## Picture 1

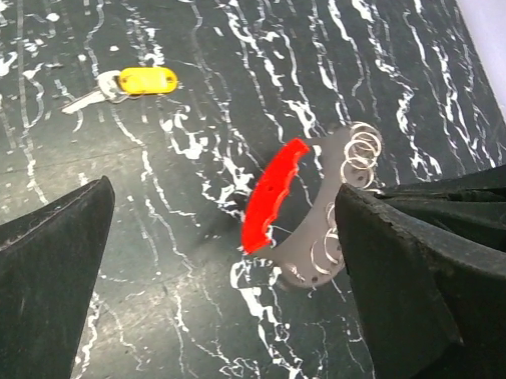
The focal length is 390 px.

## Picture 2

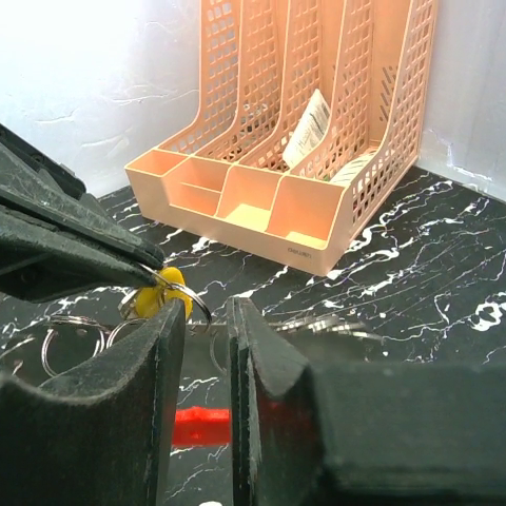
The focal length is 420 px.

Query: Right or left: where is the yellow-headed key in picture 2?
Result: left
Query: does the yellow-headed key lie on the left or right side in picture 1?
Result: left
